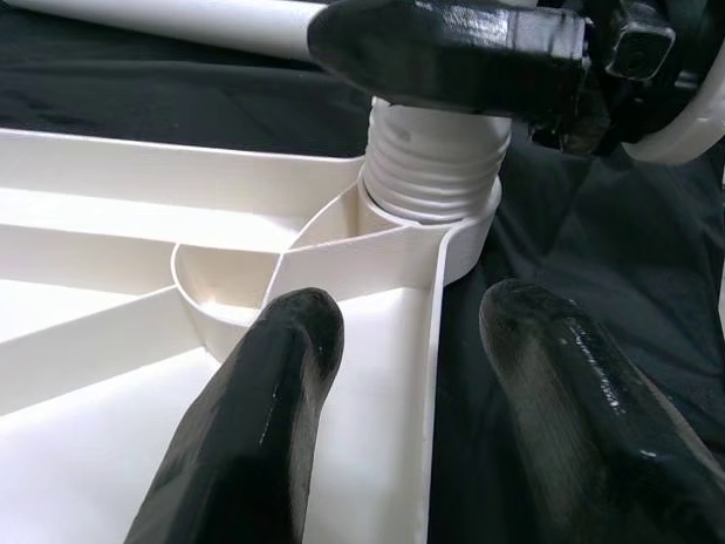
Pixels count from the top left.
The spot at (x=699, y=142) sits 13 centimeters from the camera.
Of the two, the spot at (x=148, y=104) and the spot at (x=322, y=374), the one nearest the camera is the spot at (x=322, y=374).
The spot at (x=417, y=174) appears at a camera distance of 17 centimeters.
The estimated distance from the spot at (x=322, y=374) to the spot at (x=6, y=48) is 45 centimeters.
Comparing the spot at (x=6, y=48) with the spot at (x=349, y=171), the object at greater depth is the spot at (x=6, y=48).
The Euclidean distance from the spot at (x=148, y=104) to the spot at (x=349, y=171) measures 18 centimeters.
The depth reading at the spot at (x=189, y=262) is 18 centimeters.
